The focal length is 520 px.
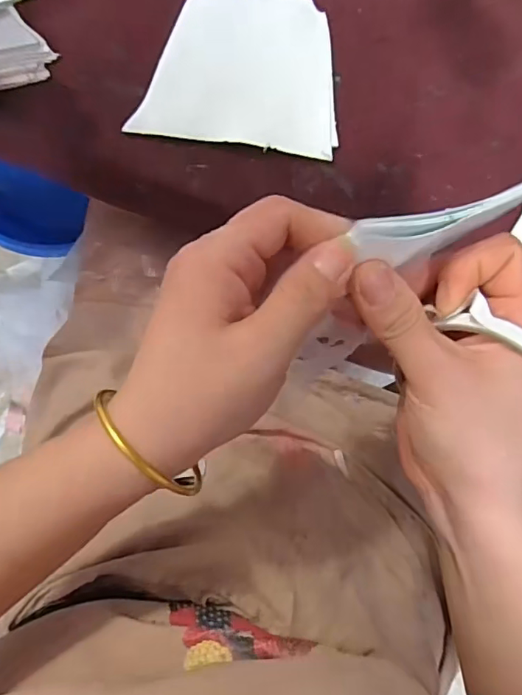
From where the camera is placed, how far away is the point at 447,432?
8.19 inches

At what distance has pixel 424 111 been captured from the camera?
0.328 m

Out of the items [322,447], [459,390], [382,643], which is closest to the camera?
[459,390]

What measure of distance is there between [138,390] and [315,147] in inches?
8.03

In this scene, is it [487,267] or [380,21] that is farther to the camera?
[380,21]

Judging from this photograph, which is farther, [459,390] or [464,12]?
[464,12]

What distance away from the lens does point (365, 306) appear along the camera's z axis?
219mm

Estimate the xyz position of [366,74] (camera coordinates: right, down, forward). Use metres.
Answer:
(0.066, -0.170, 0.324)

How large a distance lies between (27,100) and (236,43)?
13.1cm

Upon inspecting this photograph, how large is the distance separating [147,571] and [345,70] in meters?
0.317

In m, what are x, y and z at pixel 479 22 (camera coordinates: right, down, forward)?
(0.136, -0.202, 0.326)

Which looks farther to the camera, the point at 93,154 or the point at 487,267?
the point at 93,154

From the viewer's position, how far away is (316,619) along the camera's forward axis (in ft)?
0.926

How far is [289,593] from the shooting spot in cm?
27.9

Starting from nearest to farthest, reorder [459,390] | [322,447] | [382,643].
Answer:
[459,390], [382,643], [322,447]

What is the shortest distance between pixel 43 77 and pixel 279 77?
0.463 ft

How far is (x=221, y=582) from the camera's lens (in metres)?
0.280

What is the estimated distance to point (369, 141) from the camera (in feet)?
1.070

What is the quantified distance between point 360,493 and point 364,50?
0.299 meters

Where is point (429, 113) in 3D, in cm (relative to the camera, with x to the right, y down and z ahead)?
(10.6, -14.7, 32.8)

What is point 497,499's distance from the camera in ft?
0.695

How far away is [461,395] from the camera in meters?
0.206

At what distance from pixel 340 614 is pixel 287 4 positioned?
1.184 ft
